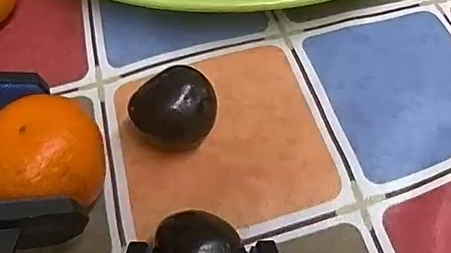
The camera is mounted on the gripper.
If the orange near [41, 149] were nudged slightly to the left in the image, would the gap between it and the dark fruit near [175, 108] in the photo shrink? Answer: no
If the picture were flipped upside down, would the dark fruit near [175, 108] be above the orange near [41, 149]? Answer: no
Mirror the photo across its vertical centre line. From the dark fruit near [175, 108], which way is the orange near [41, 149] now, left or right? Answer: right
